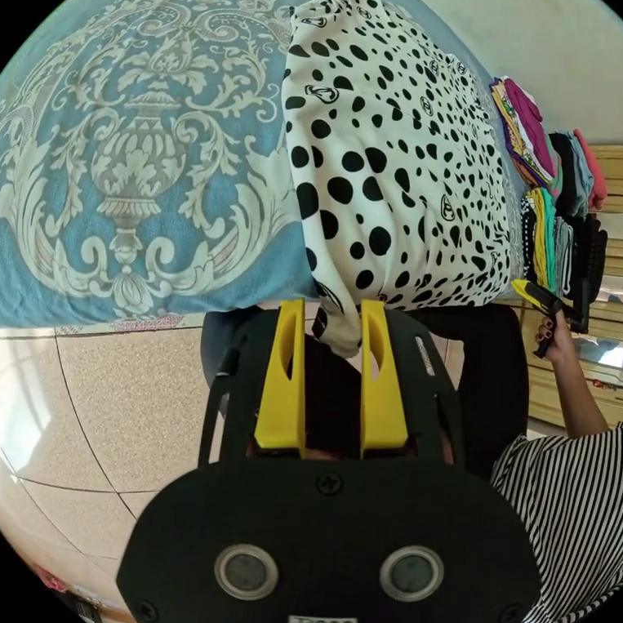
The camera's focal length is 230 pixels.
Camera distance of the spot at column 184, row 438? Approx. 1021 mm
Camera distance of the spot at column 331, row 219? Approx. 266 mm
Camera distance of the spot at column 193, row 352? Approx. 1003 mm
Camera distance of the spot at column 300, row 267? Approx. 273 mm
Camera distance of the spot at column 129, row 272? Approx. 189 mm
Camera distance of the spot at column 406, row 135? Approx. 332 mm
